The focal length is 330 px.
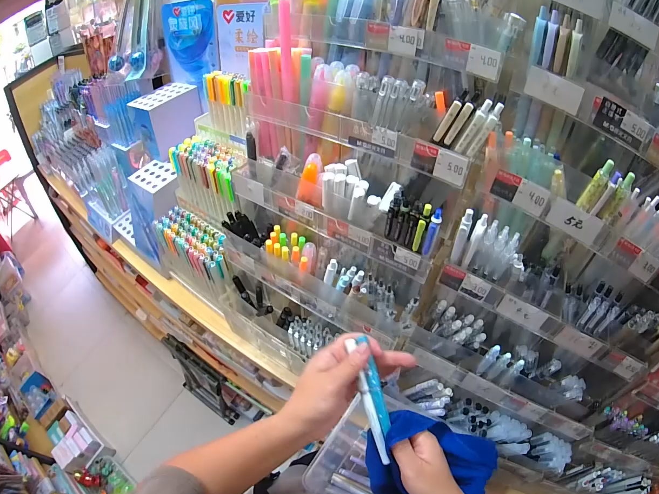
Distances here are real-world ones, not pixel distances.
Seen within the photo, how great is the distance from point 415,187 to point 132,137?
71.1 cm

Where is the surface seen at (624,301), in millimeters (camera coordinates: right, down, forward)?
(318, 57, 251)

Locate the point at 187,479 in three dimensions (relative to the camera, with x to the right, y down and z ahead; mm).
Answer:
(-145, 228, 249)

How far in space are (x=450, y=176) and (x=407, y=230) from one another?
69mm

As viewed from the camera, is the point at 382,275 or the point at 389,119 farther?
the point at 382,275

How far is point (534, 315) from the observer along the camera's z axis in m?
0.291

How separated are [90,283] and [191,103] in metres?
1.991

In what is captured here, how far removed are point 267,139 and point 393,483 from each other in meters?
0.451

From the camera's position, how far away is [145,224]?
2.048ft

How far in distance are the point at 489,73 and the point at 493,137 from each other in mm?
63

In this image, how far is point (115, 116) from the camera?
66.3 cm

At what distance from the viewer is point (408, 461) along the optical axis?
0.879ft

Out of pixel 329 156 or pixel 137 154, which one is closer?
pixel 329 156

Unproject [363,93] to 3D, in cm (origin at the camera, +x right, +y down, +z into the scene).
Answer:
(3.3, -15.3, 30.6)

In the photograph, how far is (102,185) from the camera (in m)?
0.722

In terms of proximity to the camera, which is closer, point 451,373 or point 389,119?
point 389,119

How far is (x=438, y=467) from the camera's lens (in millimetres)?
262

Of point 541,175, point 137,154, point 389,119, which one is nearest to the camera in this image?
point 541,175

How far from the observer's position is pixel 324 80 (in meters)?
0.321

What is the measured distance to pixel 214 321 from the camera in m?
0.624

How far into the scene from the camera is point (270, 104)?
1.235 ft

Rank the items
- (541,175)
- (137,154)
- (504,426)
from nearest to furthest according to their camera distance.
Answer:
(541,175), (504,426), (137,154)

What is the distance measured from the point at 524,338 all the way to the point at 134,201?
73.9cm
